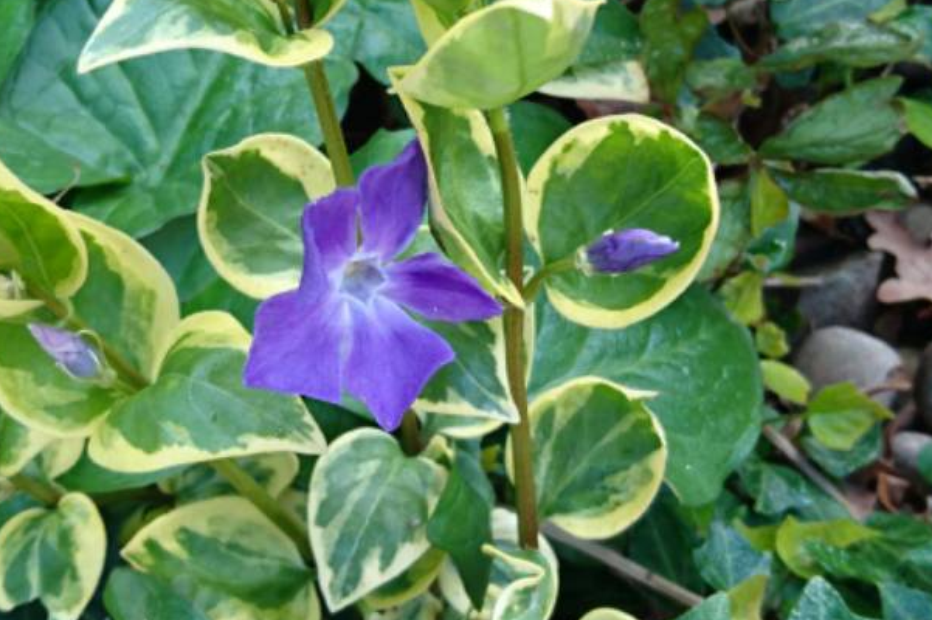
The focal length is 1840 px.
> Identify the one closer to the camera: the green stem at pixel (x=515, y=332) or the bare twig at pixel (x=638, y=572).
The green stem, by the look of it.
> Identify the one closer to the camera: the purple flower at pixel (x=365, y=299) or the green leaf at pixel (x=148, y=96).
The purple flower, by the look of it.
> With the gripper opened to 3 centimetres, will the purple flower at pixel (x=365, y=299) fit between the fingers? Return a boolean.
false
